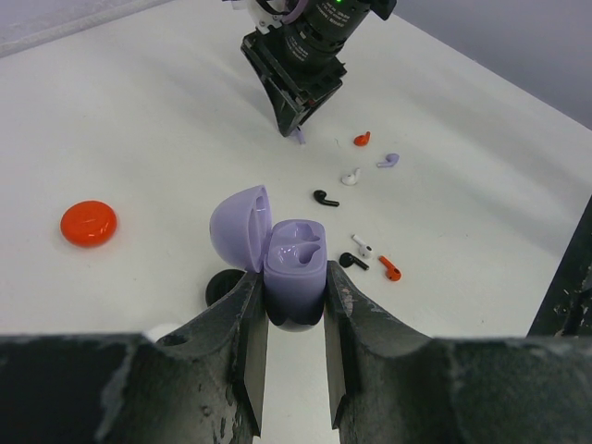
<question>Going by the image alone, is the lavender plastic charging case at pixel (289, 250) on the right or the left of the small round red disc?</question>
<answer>right</answer>
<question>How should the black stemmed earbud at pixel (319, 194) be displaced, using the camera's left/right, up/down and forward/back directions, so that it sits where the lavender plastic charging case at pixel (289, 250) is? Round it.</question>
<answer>2 cm to the left, then 4 cm down, then 30 cm back</answer>
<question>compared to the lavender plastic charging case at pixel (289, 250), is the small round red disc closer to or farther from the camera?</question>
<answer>farther</answer>
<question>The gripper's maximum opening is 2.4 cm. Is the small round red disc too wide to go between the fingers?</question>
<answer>yes</answer>
